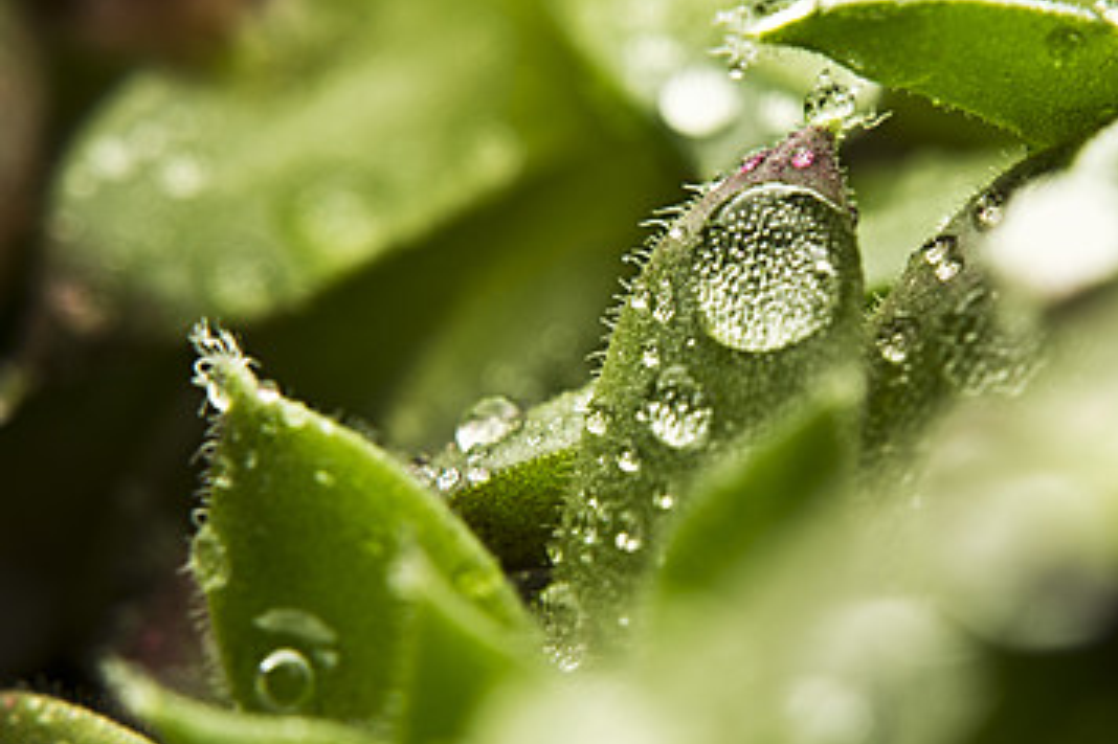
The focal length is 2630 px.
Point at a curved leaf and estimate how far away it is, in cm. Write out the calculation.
Pixel: (705, 365)
Opposite edges: (560, 623), (830, 139)
Apparent span = √((830 − 560)² + (623 − 139)²) = 554 px
Actual span ≈ 1.2 cm
Distance from the camera = focal length × actual span ÷ apparent span = 2630 × 1.2 ÷ 554 = 5.7 cm
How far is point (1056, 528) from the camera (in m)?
0.04
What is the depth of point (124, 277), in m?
0.08
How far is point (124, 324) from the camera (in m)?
0.08
